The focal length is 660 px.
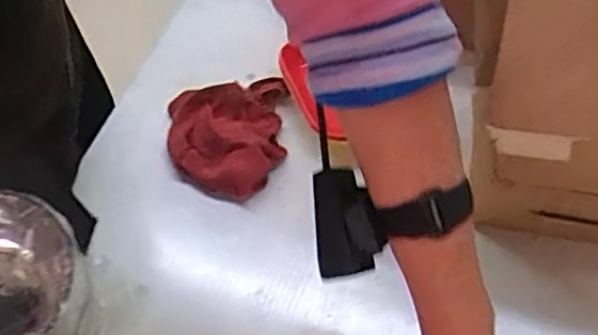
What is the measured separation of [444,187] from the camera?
15.33 inches

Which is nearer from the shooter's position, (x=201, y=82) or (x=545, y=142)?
(x=545, y=142)

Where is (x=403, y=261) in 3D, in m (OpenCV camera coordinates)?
(0.064, 0.058, 0.405)

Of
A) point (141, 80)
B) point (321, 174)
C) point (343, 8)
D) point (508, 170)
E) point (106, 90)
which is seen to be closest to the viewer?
point (343, 8)

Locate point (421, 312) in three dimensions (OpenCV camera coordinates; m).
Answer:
(0.075, 0.089, 0.406)

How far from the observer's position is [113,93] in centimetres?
76.4

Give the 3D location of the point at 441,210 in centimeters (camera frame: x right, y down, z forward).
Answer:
(8.4, 2.5, 38.9)

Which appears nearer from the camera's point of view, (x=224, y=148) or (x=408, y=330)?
(x=408, y=330)

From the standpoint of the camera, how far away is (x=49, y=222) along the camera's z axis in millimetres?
472

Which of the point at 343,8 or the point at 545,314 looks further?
the point at 545,314

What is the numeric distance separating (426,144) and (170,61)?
21.90 inches

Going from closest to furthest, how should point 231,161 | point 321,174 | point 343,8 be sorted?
point 343,8
point 321,174
point 231,161

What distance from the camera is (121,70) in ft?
2.497

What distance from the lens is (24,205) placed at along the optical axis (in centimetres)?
47.8

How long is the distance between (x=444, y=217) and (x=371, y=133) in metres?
0.065

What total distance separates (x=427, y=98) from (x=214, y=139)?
36.5cm

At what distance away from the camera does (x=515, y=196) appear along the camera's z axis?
612 mm

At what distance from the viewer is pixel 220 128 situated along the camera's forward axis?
69.4cm

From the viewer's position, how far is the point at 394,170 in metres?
0.390

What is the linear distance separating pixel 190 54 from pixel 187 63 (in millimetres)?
12

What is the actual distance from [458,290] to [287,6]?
19.4 cm

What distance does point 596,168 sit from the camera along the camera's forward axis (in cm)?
54.2

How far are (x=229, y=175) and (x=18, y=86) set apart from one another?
24.7 cm
